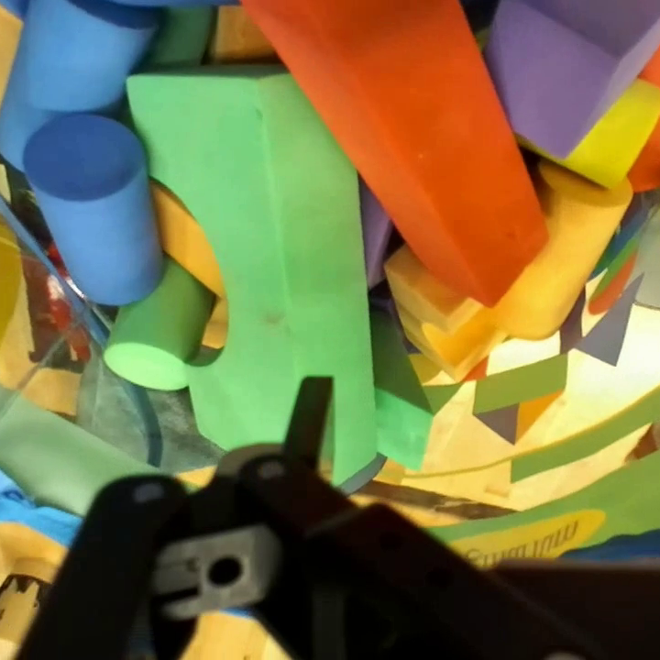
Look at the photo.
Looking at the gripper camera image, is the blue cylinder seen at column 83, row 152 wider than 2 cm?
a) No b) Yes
b)
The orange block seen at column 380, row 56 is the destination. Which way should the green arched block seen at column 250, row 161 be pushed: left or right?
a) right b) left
a)
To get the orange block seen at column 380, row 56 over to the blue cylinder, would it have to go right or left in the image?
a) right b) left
b)
